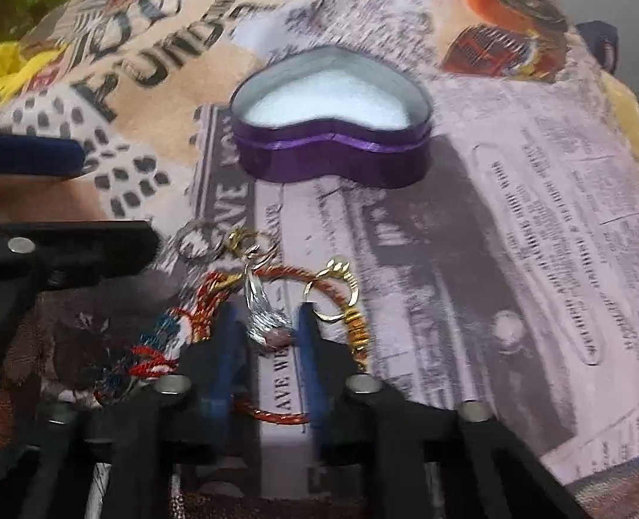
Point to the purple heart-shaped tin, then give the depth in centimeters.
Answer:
(332, 142), 16.2 centimeters

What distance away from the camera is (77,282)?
80 mm

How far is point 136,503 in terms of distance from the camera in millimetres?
45

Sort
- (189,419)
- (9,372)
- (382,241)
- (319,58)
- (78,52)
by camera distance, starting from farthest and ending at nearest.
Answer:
(78,52) > (319,58) > (382,241) > (9,372) > (189,419)

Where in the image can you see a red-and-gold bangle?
[332, 290]

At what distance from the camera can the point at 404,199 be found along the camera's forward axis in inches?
6.67

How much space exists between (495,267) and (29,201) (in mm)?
208

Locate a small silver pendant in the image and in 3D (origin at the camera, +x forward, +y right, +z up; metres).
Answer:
(267,316), at (0.131, -0.019, -0.021)

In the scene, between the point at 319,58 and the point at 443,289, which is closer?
the point at 443,289

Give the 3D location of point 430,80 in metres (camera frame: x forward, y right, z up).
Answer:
(0.228, 0.083, 0.123)

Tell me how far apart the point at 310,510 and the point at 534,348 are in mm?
97

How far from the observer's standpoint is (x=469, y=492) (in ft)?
0.179

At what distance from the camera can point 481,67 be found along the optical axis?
0.251 metres

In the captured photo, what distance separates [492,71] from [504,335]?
0.773 feet

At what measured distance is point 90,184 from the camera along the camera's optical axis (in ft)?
0.467

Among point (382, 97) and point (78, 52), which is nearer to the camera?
point (382, 97)

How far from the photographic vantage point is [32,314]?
10.3 centimetres

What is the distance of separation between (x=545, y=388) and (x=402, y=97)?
15.6cm

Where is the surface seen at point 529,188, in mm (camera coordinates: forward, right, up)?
(172, 115, 35)

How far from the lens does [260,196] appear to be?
6.75 inches

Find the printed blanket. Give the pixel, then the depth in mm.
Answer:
[479,248], 150 mm
